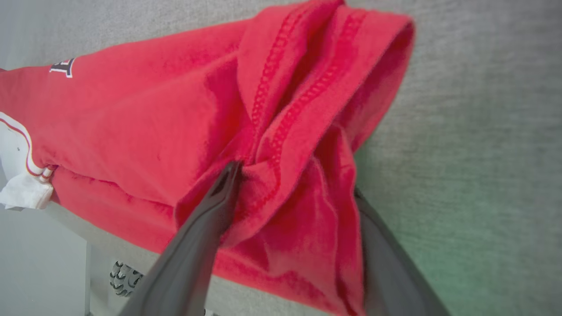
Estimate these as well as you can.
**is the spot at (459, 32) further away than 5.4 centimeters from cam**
yep

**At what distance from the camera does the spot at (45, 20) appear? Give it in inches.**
9 inches

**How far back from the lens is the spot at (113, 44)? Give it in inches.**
6 inches

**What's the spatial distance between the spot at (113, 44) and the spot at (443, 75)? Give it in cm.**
21 centimeters

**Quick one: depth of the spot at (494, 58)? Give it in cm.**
7 centimeters

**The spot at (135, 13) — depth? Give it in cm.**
15 centimeters

